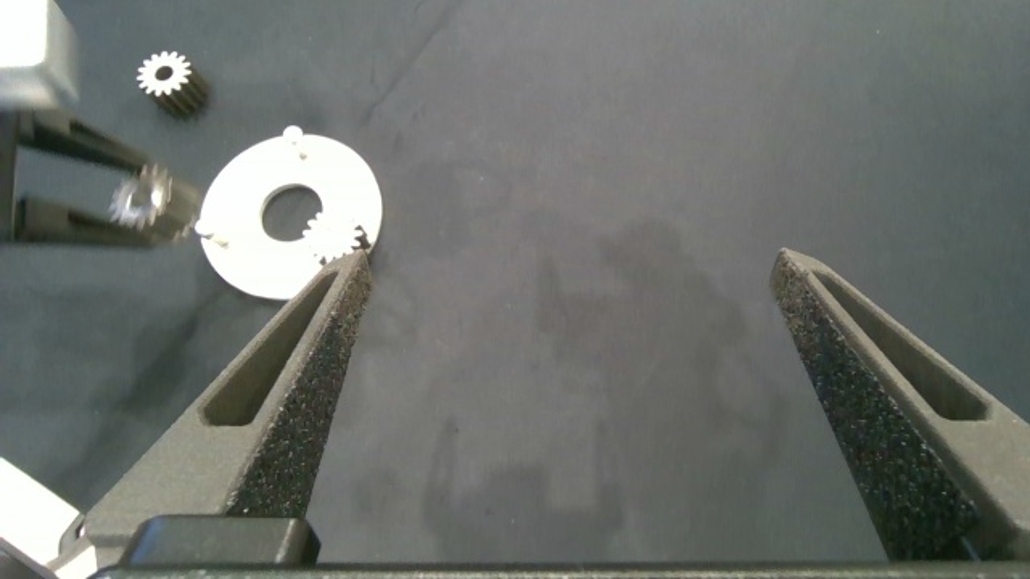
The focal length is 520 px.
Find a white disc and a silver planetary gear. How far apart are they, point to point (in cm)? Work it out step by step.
White disc: at (269, 266), depth ~ 38.9 cm
Silver planetary gear: at (155, 203), depth ~ 28.9 cm
Gap across the image ~ 3.4 cm
Depth gap = 38.9 - 28.9 = 10.0 cm
Total distance = sqrt(gap across the image**2 + depth gap**2) = sqrt(3.4**2 + 10.0**2) = 10.6 cm
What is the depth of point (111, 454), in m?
0.359
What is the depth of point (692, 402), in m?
0.373
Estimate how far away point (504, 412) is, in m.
0.370
